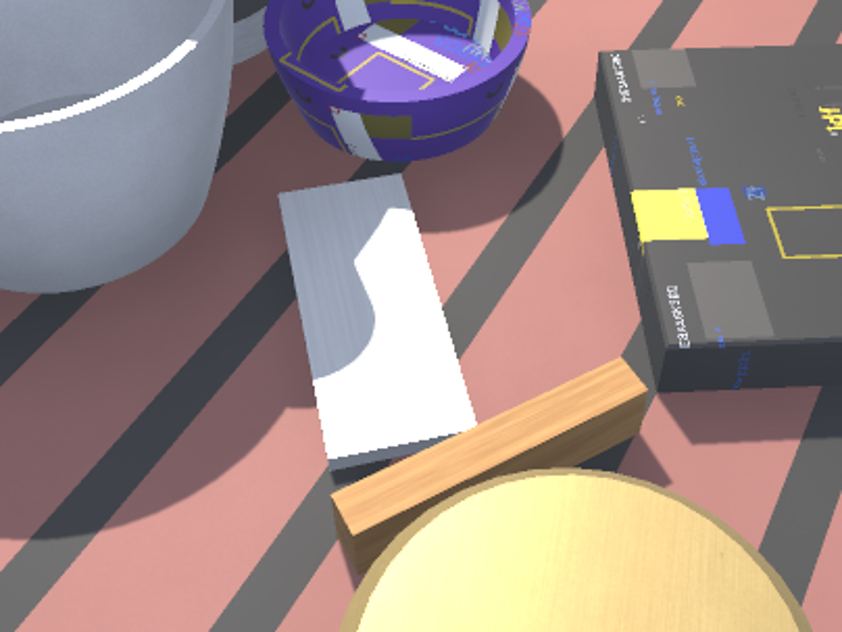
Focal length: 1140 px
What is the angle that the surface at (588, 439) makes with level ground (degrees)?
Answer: 90
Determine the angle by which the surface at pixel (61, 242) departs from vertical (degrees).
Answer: 15
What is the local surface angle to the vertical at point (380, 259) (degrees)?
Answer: 90
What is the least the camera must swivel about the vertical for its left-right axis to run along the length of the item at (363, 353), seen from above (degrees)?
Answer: 78
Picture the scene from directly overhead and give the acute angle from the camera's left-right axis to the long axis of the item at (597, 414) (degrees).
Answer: 28
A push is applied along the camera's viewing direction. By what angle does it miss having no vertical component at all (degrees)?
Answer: 51
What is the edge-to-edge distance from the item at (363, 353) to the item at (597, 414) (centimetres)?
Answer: 0.6
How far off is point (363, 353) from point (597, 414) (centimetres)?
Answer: 6.0
